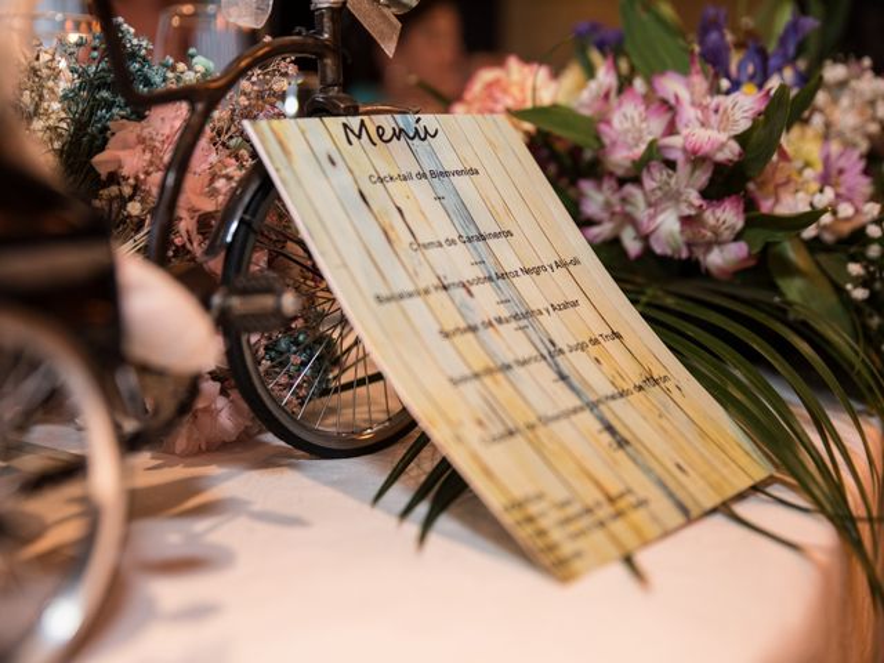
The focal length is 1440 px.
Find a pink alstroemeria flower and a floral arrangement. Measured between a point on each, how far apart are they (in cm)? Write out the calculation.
Pink alstroemeria flower: at (706, 116), depth ≈ 72.2 cm
Floral arrangement: at (138, 163), depth ≈ 61.2 cm
Difference across the image ≈ 26.3 cm
Depth difference = 72.2 − 61.2 = 11.0 cm
Distance = √(difference across the image² + depth difference²) = √(26.3² + 11.0²) = 28.5 cm
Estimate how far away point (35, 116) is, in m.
0.631
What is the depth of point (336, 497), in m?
0.575
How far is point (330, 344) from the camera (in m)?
0.648
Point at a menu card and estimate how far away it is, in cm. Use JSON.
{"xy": [506, 332], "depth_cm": 56.9}
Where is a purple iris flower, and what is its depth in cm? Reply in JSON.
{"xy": [714, 39], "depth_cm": 79.7}
